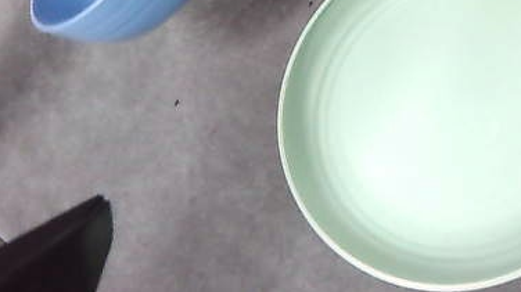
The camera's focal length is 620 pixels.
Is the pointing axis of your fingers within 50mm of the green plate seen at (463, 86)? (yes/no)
No
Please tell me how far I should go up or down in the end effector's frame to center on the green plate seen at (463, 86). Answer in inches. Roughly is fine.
down: 3
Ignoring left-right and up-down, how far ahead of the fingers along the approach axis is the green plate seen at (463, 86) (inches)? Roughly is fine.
9
